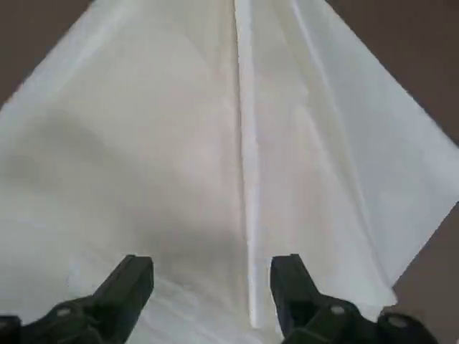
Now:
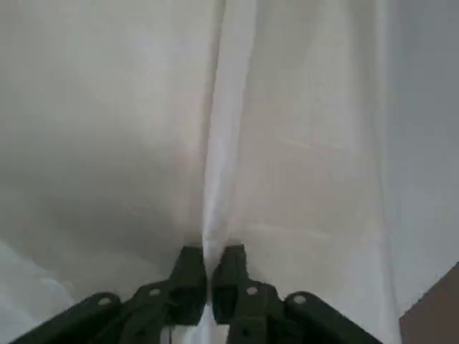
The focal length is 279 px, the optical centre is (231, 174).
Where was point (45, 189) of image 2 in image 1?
[171, 248]
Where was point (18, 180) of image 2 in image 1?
[158, 246]
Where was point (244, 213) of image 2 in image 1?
[274, 239]
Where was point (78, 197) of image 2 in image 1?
[187, 248]
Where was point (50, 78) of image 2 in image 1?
[164, 194]
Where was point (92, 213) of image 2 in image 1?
[195, 255]
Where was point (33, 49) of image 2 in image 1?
[155, 184]
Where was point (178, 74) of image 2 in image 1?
[224, 175]
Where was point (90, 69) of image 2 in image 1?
[180, 184]
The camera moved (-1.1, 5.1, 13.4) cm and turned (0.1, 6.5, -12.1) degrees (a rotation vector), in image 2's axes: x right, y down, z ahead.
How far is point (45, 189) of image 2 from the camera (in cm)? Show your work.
In image 1: (171, 248)
Lens distortion: small
Corrected for the turn = (171, 248) rotated by (-0.1, -6.5, 12.1) degrees = (122, 233)
Shift in x = 122 - 45 = 77 px
Pixels from centre = 122 - 231 = -109 px
Depth = (focal length * move right - pixels from centre * move ahead) / shift = (279 * (-1.1) - (-109) * 13.4) / 77 = (-306.9 - (-1460.6)) / 77 = 1153.7 / 77 = 15.0 cm
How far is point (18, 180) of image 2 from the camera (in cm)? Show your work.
In image 1: (158, 246)
Lens distortion: small
Corrected for the turn = (158, 246) rotated by (-0.1, -6.5, 12.1) degrees = (109, 228)
Shift in x = 109 - 18 = 91 px
Pixels from centre = 109 - 231 = -122 px
Depth = (focal length * move right - pixels from centre * move ahead) / shift = (279 * (-1.1) - (-122) * 13.4) / 91 = (-306.9 - (-1634.8)) / 91 = 1327.9 / 91 = 14.6 cm
